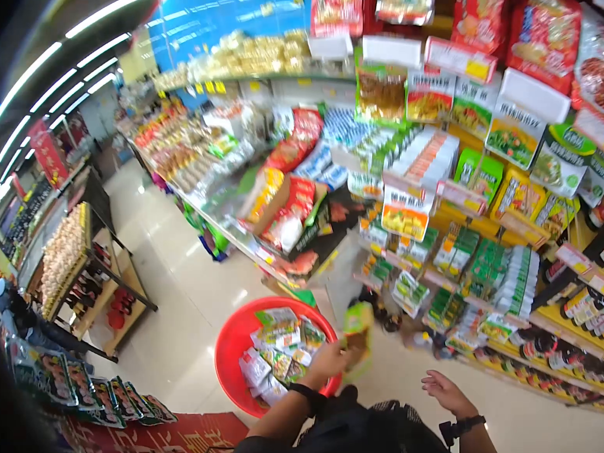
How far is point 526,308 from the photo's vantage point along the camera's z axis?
0.425m

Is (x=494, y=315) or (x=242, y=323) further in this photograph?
(x=242, y=323)

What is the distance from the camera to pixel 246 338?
3.118 feet

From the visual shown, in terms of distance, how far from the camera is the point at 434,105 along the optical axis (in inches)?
16.90

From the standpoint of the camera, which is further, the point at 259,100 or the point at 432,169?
the point at 259,100

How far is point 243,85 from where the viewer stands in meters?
1.547

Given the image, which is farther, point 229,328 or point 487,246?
point 229,328

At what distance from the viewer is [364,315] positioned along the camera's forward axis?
597mm

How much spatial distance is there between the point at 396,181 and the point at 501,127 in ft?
0.853

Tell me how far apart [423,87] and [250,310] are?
3.202 ft

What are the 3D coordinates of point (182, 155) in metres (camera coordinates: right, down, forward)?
(-0.865, -0.486, 1.494)

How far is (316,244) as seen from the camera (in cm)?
85.5

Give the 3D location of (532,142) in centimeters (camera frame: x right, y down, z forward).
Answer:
(43.1, -16.7, 27.4)

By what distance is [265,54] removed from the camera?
0.866 metres

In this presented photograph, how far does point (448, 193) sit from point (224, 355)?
0.922m

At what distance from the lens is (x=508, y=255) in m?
0.546

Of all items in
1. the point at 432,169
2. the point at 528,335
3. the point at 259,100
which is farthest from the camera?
the point at 259,100

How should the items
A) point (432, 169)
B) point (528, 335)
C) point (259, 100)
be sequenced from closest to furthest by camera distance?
point (432, 169) < point (528, 335) < point (259, 100)

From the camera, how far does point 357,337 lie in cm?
55.2

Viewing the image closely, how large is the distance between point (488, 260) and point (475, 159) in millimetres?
339

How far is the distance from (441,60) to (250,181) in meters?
1.003

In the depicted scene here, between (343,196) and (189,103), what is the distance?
228.7 centimetres

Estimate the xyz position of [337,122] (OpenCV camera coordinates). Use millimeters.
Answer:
(169, -535, 1142)
